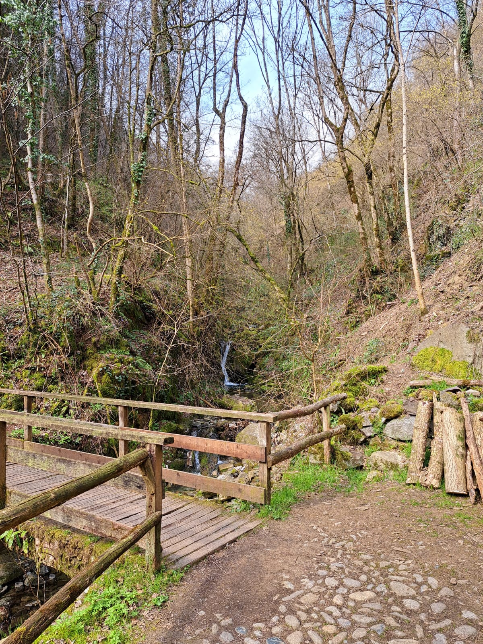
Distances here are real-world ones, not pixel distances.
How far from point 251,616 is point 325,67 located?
56.4 ft

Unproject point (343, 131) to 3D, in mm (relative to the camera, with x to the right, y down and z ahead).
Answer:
(3304, -6182, 12688)

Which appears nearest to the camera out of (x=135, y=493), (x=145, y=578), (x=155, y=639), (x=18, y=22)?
(x=155, y=639)

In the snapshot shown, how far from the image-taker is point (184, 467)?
9.08 m

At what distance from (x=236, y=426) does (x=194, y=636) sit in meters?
7.98

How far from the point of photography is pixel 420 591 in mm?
3049

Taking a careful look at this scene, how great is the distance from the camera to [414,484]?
5258 mm

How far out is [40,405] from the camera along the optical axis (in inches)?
336

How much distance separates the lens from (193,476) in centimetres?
498

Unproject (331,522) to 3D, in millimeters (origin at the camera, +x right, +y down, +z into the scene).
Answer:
(1027, 2281, 4438)

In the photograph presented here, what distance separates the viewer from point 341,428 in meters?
6.57

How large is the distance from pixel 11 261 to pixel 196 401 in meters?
7.02

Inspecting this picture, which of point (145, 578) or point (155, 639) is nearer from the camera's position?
point (155, 639)

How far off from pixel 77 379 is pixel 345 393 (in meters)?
6.00

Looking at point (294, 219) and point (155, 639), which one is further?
point (294, 219)

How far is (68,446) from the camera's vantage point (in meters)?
8.08

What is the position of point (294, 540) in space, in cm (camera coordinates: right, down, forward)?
(55, 227, 406)

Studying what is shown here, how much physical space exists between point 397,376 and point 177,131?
10413mm

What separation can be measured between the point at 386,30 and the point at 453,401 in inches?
523

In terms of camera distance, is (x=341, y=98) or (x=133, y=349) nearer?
(x=133, y=349)

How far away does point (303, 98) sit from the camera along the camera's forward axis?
56.4 feet

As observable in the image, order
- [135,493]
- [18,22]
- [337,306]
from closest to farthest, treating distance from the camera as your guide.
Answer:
[135,493] → [18,22] → [337,306]

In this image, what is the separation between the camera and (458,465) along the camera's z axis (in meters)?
4.91
